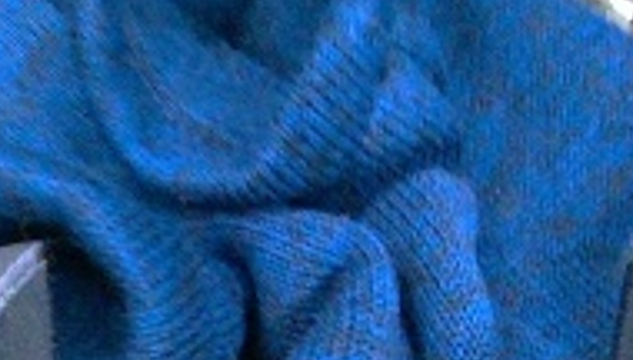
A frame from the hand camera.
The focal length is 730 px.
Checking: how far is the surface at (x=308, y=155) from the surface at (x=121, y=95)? approx. 0.034m
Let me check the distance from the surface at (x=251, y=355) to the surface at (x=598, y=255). approx. 0.059m
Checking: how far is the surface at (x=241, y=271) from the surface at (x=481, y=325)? approx. 0.037m
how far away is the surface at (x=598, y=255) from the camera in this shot approx. 0.121m
